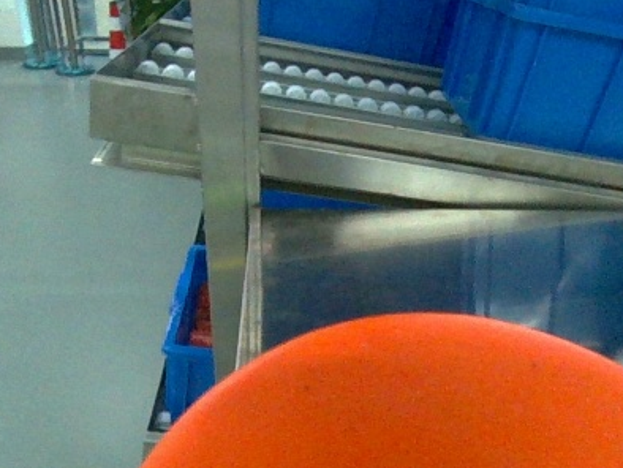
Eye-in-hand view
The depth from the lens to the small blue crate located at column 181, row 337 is 1.012 m.
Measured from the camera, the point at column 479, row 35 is 0.921 m away.
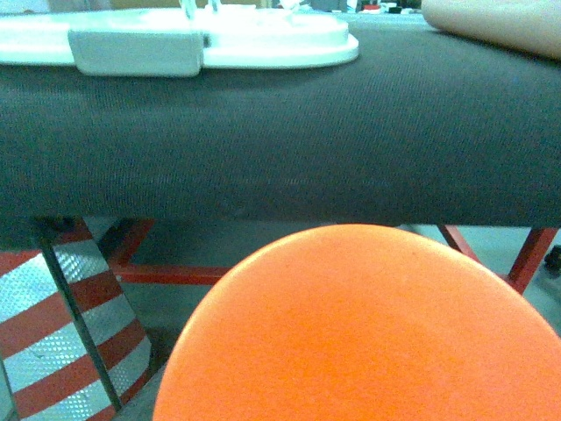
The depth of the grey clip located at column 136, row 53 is 0.169 m.
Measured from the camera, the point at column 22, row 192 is 0.169 m away.
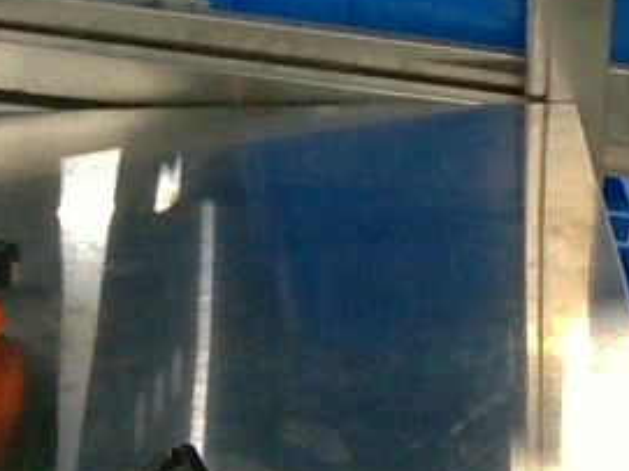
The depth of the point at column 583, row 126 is 0.749 m.
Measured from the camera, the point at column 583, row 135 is 0.692 m away.
